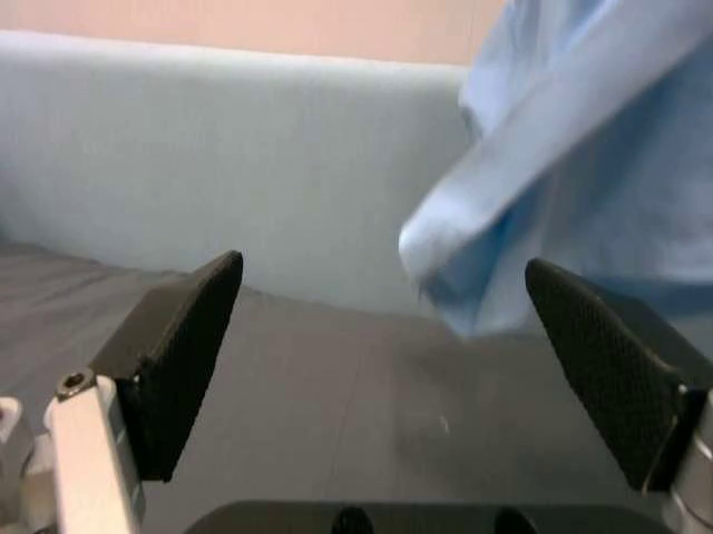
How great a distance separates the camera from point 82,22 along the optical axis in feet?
1.784

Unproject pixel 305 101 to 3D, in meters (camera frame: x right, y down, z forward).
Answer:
(-0.060, -0.158, 0.454)

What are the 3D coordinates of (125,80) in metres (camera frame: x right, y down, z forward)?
(-0.310, -0.192, 0.486)

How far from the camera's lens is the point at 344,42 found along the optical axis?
47.7 cm

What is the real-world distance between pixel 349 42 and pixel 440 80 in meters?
0.144

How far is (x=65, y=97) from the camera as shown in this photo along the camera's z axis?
1.716ft

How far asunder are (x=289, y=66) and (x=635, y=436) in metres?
0.436

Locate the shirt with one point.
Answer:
(579, 167)

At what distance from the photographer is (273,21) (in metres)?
0.487

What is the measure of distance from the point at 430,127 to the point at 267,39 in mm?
246

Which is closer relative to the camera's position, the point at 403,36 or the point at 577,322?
the point at 577,322

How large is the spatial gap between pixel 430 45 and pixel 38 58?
21.04 inches

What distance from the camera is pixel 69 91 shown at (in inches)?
20.27

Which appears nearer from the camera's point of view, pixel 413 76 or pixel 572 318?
pixel 572 318

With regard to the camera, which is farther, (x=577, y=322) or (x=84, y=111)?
(x=84, y=111)

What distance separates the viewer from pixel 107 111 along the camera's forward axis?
52.6 centimetres

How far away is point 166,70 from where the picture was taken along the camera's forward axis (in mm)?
465

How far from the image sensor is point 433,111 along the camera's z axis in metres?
0.418
